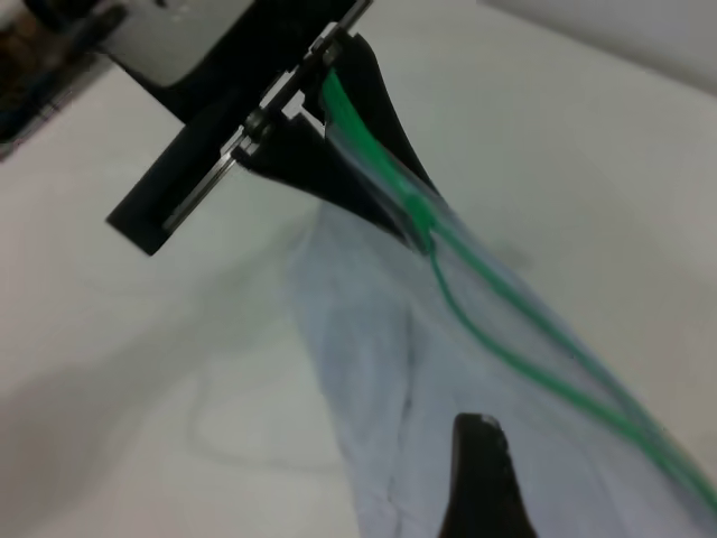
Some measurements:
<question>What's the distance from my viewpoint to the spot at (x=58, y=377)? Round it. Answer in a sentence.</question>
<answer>Relative to the camera, the spot at (x=58, y=377) sits at a depth of 51 cm.</answer>
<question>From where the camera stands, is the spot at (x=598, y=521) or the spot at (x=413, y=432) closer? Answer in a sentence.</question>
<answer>Weighing the spot at (x=598, y=521) against the spot at (x=413, y=432) for camera distance, the nearer is the spot at (x=598, y=521).</answer>
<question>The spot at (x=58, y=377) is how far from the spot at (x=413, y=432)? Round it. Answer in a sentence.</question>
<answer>A string stretched from the spot at (x=413, y=432) to the spot at (x=58, y=377) would measure 28 cm.</answer>
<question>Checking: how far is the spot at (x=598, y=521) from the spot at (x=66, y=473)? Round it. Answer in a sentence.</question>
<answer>Between the spot at (x=598, y=521) and the spot at (x=66, y=473), the distance is 34 cm.</answer>
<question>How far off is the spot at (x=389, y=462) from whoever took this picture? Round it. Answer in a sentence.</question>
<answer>The depth of the spot at (x=389, y=462) is 40 cm.</answer>
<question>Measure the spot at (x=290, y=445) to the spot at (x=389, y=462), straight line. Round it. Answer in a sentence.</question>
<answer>Measured point to point, the spot at (x=290, y=445) and the spot at (x=389, y=462) are 7 cm apart.</answer>
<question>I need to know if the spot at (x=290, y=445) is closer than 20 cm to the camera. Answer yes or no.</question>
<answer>no</answer>
